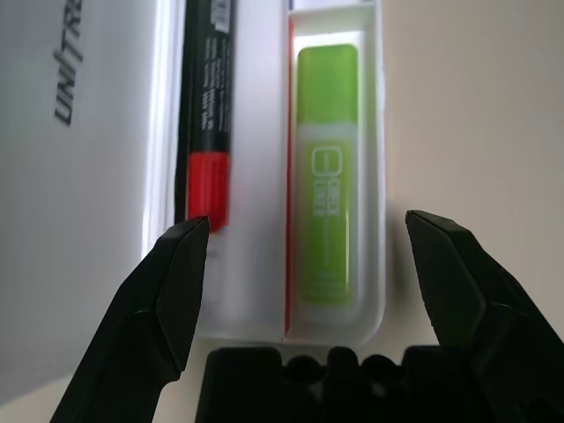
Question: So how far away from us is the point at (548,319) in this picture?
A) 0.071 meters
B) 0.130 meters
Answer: B

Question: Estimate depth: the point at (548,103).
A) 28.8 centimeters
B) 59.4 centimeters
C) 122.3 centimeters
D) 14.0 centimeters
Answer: D

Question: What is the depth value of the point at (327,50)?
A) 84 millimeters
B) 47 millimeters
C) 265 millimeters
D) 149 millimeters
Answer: D

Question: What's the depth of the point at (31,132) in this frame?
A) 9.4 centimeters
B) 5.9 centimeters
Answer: A

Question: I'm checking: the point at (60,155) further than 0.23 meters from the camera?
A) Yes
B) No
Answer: B

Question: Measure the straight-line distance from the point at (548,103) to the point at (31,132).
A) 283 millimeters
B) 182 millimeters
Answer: B

